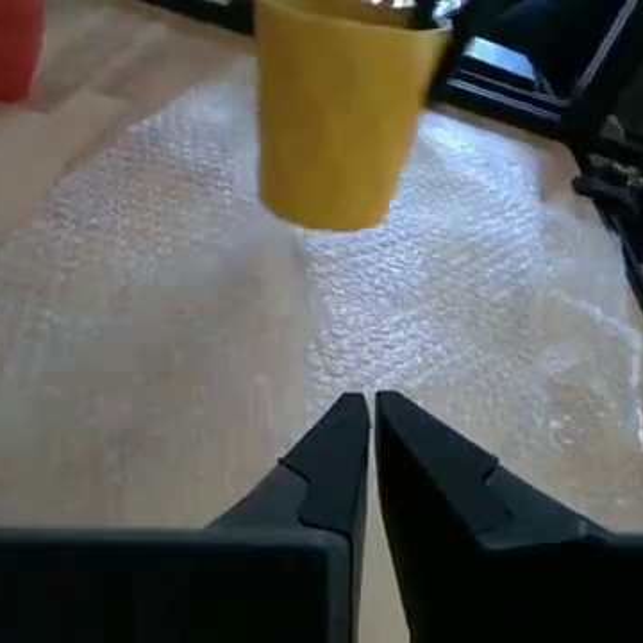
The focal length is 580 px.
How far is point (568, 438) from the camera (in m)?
0.31
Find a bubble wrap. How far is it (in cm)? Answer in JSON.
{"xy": [86, 386], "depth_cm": 25.4}
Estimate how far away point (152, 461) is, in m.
0.24
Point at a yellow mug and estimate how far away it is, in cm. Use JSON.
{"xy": [345, 63], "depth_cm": 24.3}
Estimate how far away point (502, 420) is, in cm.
30.6
